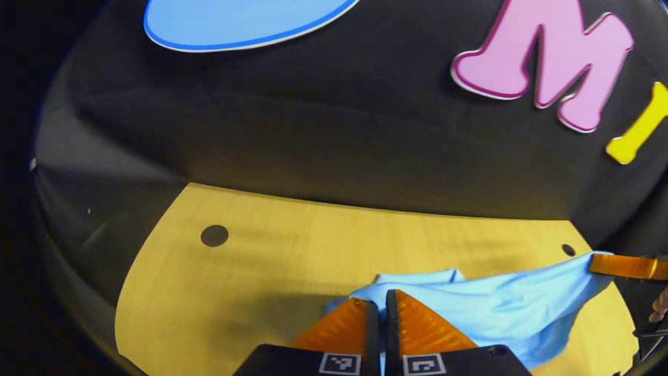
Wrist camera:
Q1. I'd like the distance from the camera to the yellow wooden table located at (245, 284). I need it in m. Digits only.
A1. 0.329

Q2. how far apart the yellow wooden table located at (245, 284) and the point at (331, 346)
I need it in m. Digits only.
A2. 0.303

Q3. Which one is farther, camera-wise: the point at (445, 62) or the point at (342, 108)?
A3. point at (342, 108)

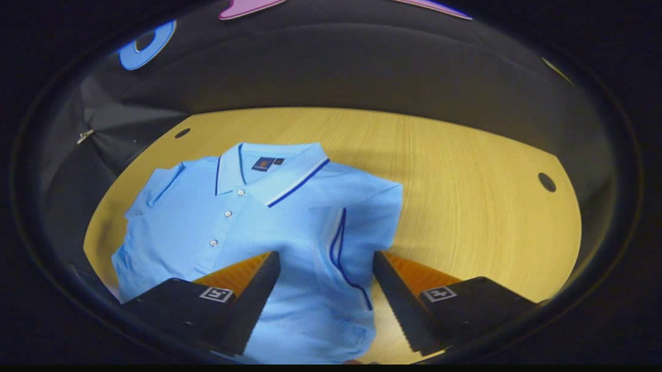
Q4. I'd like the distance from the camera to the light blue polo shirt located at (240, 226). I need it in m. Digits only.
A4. 0.188

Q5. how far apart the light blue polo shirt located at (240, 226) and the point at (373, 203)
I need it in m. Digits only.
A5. 0.156

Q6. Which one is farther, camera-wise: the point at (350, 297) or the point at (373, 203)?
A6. point at (373, 203)

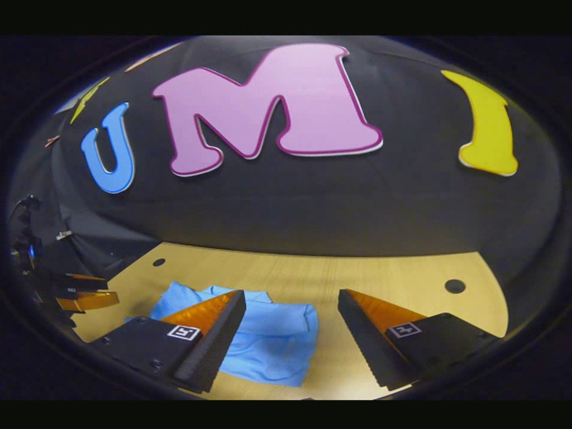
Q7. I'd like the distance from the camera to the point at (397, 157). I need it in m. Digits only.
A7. 0.229

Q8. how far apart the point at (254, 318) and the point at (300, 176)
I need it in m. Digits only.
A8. 0.306

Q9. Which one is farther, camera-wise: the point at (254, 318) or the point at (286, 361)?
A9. point at (254, 318)

